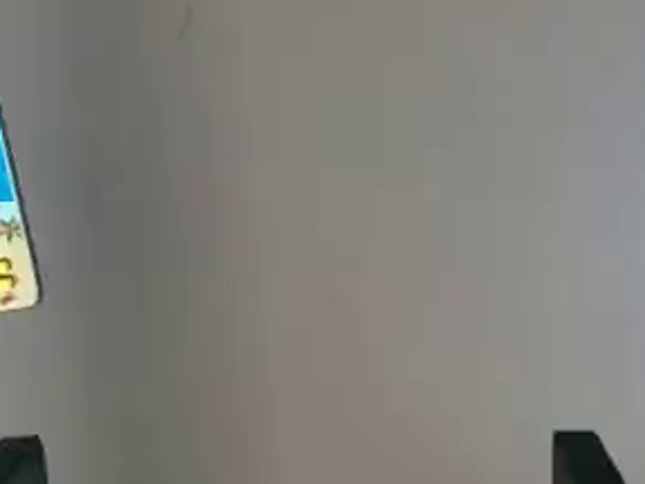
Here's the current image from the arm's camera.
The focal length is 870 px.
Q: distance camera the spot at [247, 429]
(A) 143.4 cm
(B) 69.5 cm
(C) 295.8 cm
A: (B) 69.5 cm
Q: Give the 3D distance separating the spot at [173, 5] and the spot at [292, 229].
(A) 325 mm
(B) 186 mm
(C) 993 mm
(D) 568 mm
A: (B) 186 mm
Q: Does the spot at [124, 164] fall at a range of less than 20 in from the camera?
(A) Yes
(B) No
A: (B) No
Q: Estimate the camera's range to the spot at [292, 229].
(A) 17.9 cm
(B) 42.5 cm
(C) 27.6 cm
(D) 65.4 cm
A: (D) 65.4 cm
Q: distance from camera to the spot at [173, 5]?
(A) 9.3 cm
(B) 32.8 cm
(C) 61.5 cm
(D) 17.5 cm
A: (C) 61.5 cm
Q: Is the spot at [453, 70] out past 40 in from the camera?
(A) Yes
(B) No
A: (B) No
